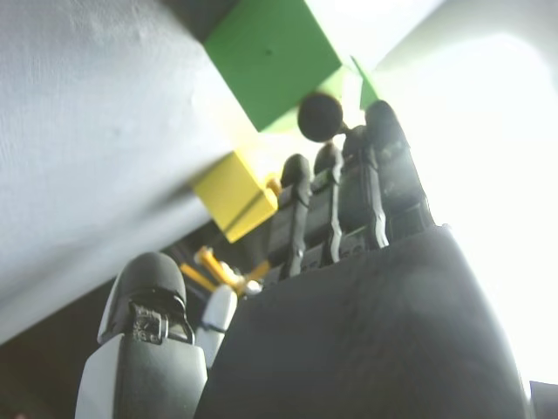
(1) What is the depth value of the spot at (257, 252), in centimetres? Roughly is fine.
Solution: About 98 cm.
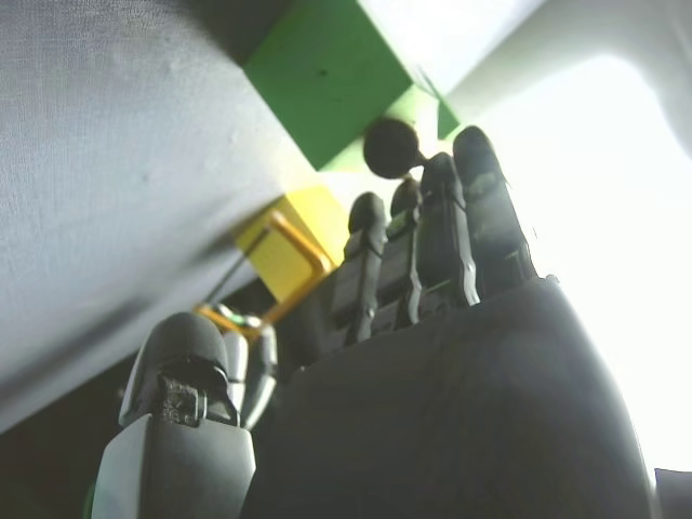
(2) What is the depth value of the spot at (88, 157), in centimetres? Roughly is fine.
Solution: About 16 cm.
